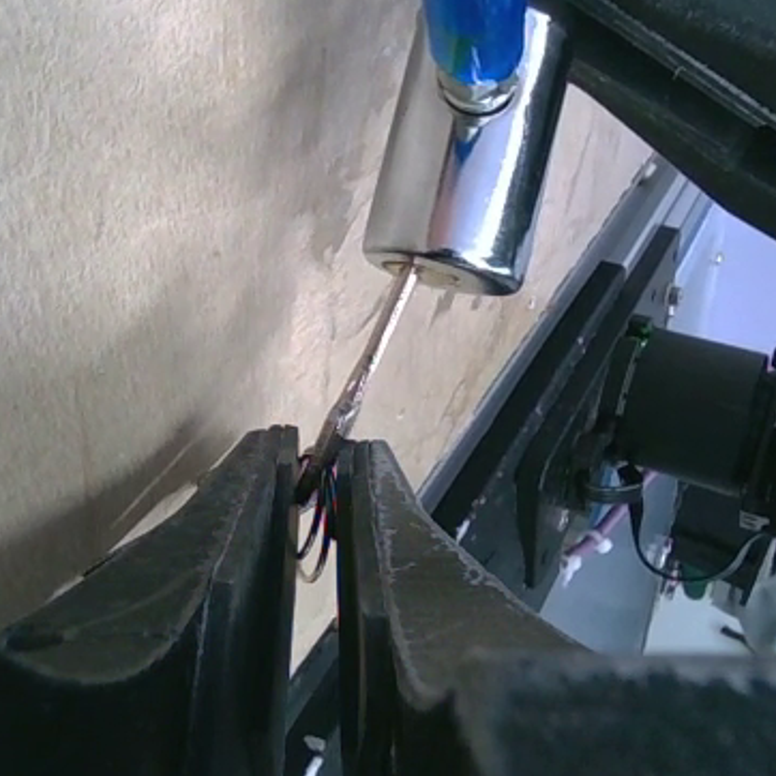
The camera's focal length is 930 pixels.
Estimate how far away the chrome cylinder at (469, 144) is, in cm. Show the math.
Physical size ~ 2.3 cm
Edge pixels: (391, 128), (544, 161)
Apparent size = sqrt((544 - 391)**2 + (161 - 128)**2) = 157 px
Depth = focal length * physical size / apparent size = 930 * 2.3 / 157 = 13.6 cm
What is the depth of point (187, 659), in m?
0.066
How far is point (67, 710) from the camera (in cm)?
4.2
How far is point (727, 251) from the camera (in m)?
0.672
